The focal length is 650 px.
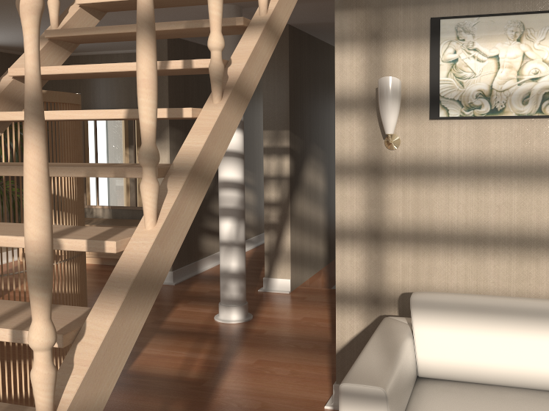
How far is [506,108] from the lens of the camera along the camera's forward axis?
3022 millimetres

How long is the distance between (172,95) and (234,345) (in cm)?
273

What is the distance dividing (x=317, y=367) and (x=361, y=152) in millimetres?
1491

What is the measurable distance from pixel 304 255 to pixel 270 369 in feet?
7.75

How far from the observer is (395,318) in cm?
306

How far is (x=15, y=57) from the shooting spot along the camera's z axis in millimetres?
7528

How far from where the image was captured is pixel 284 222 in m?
5.89

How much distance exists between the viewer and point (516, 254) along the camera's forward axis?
3.09m

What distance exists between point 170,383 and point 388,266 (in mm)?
1482

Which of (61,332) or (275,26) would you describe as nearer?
(61,332)

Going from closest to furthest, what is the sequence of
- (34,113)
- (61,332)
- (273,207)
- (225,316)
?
(34,113) < (61,332) < (225,316) < (273,207)

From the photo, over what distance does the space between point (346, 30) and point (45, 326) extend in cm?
239

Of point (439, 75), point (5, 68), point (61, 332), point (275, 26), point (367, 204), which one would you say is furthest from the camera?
point (5, 68)

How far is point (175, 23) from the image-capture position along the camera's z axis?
95.0 inches

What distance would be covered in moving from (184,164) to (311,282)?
191 inches

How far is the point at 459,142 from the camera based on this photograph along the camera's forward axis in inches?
123

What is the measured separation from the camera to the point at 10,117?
86.4 inches

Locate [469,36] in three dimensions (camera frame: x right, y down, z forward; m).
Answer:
(0.93, -0.80, 3.04)

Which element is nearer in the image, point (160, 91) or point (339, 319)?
point (339, 319)

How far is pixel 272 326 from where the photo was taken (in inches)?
193

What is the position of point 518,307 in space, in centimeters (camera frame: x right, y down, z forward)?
(102, 43, 270)

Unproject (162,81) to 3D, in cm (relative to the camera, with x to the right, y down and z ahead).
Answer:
(-106, -117, 615)

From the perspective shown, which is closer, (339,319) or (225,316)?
(339,319)
